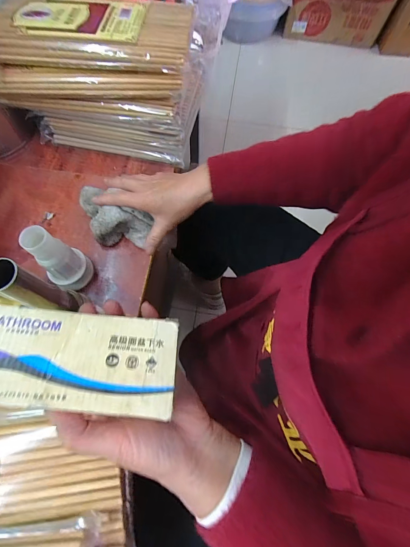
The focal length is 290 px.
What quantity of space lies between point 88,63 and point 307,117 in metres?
1.730

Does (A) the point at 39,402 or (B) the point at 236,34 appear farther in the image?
(B) the point at 236,34

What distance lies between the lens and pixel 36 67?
14.45 inches

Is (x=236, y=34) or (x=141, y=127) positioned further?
(x=236, y=34)

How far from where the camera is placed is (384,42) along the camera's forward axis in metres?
1.378

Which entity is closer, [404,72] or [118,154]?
[118,154]

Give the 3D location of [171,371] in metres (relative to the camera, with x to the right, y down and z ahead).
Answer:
(-0.024, 0.066, 0.203)

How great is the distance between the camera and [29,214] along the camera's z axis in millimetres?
459

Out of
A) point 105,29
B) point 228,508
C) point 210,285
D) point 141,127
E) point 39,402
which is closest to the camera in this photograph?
point 39,402

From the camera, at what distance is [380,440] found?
0.175m

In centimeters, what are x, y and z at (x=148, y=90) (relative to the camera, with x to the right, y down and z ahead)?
(-8.0, -25.7, 38.4)

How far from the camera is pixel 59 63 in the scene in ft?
1.192

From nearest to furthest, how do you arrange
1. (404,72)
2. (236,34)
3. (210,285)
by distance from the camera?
(210,285) < (236,34) < (404,72)

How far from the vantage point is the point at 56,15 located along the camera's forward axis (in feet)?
1.206

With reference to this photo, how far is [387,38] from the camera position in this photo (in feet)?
4.478

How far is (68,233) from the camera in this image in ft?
1.478

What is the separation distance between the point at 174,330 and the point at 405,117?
259 mm

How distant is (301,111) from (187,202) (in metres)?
1.751

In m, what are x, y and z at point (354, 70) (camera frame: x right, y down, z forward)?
(0.783, -1.076, 1.506)

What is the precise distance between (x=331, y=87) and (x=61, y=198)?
5.714 ft

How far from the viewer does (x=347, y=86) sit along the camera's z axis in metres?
1.583

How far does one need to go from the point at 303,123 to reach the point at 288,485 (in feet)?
6.473

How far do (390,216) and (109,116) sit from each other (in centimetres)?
40.5
